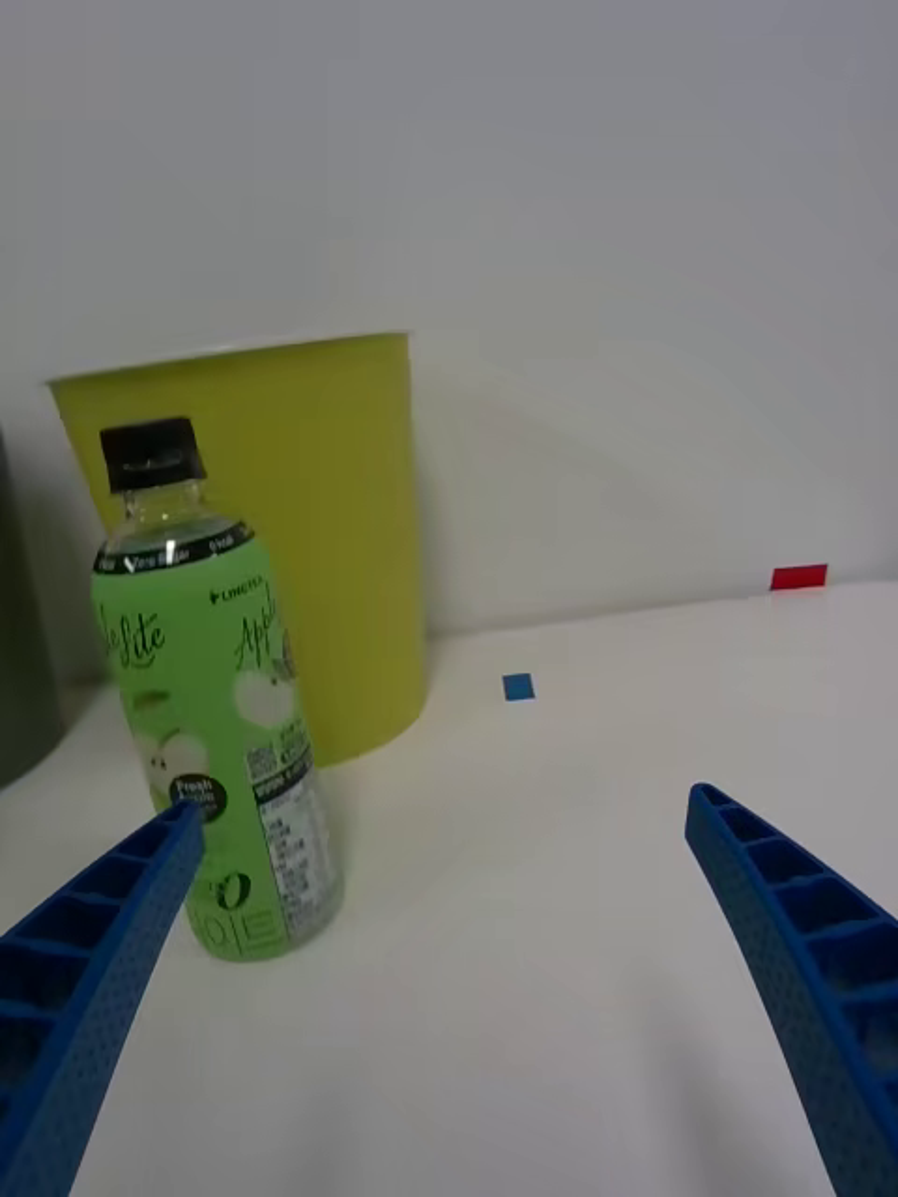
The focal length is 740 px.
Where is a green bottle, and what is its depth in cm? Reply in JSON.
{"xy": [195, 638], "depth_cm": 24.3}
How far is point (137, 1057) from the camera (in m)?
0.255
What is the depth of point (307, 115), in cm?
46.8
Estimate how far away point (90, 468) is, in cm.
37.8
